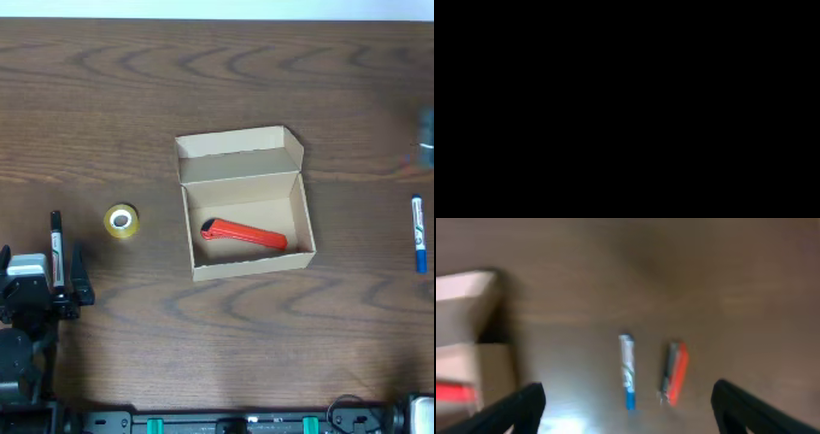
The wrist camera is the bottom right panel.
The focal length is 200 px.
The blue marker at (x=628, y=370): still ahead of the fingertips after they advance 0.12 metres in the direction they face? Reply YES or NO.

YES

